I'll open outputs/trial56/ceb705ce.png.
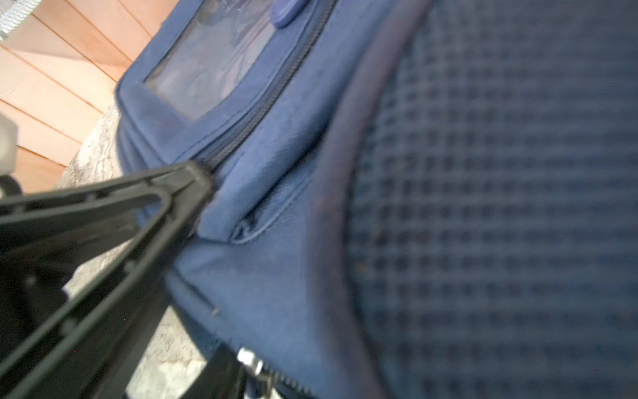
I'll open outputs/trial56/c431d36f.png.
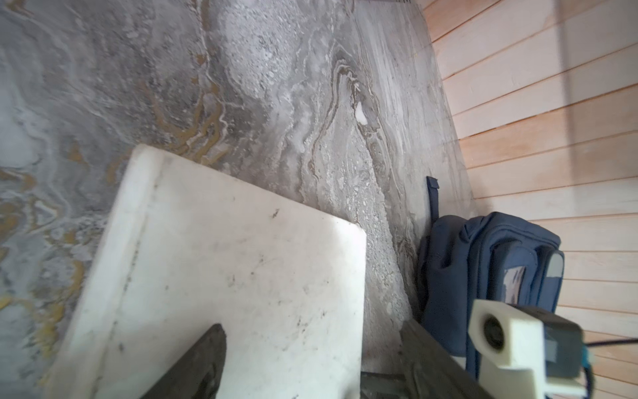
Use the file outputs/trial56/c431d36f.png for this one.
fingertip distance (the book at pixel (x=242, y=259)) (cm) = 4
